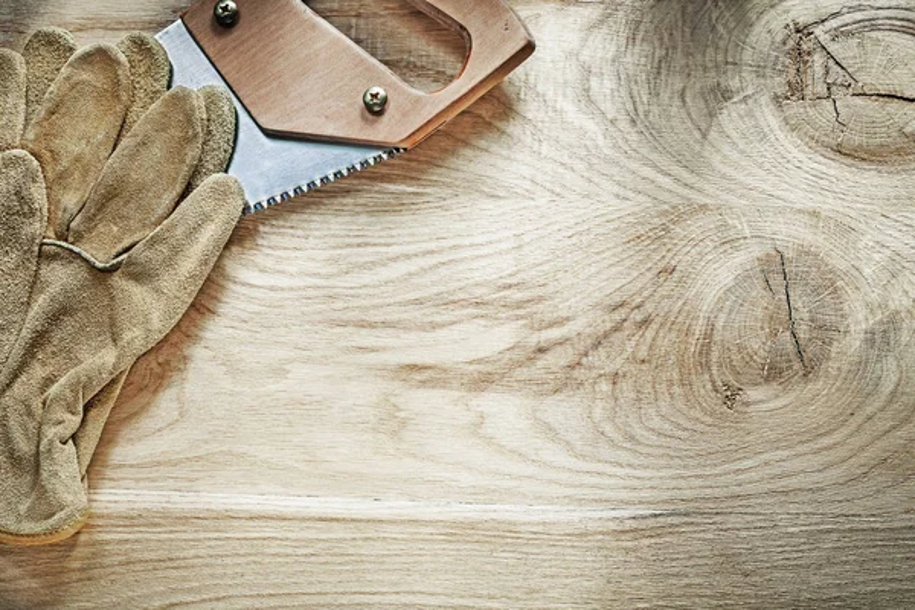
What distance is the glove finger near (78, 128) from the camera at, in millimetres? Leave out the unit. -> 672
Measured side to side, is the glove finger near (78, 128) larger than 50 mm? Yes or no? -> no
Looking at the wood knot near (773, 324), how wide is it, in millimetres? Leave out the unit. -> 57
What length does the glove finger near (78, 128) have, in millimetres? Leave out the unit. -> 88
Not the length, the width: how wide is the crack in wood near (792, 311), in millimetres? Leave out the unit. -> 2
Say the depth of the wood knot near (773, 324). [millimetres] Leave out the unit. -> 689
From where this photo was taken, how far away is the crack in wood near (792, 311), in millimetres? Leave out the unit. -> 691
wondering how long the crack in wood near (792, 311) is
[millimetres] Leave out the unit. -> 58
